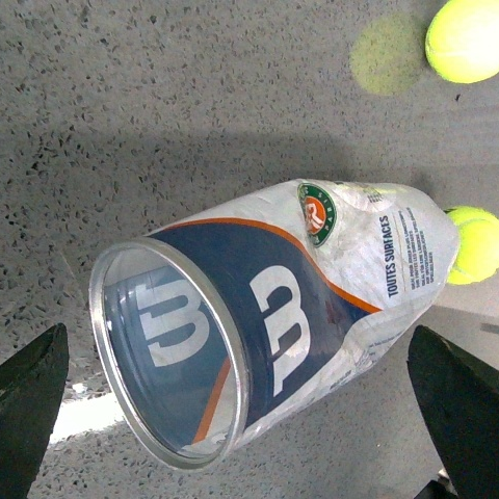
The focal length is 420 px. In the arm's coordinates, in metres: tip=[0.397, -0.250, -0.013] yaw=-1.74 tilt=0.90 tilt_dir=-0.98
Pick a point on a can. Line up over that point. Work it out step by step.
Can: pixel (234, 314)
Spot straight below the gripper: (223, 341)
Error right in the image ≈ 0.006 m
Error up in the image ≈ 0.006 m
Image right, in the arm's axes = (cos(yaw), sin(yaw)) = (cos(-1.74), sin(-1.74)) = (-0.168, -0.986)
Image up, in the arm's axes = (-sin(yaw), cos(yaw)) = (0.986, -0.168)
Move = error right × image right + error up × image up = 0.006 × (-0.168, -0.986) + 0.006 × (0.986, -0.168) = (0.005, -0.007) m
Target = tip + move = (0.397, -0.250) + (0.005, -0.007) = (0.402, -0.257) m
Distance to move = √(0.005² + (-0.007)²) = 0.009 m
Already lined up (within 0.02 m)? 0.009 < 0.02, so yes
